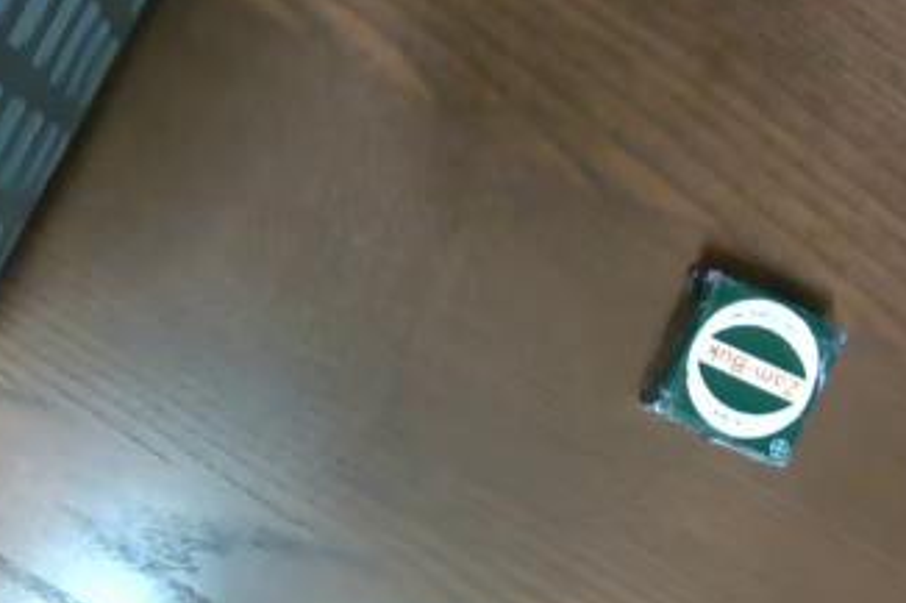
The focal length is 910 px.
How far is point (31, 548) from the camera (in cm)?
37.3
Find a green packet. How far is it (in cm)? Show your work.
Pixel: (751, 351)
Edges: (669, 337), (815, 399)
Apparent span = √((815 - 669)² + (399 - 337)²) = 159 px
Physical span ≈ 6.4 cm
Distance from the camera = focal length · physical span / apparent span = 910 · 6.4 / 159 = 36.6 cm
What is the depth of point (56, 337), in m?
0.364
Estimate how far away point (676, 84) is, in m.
0.374
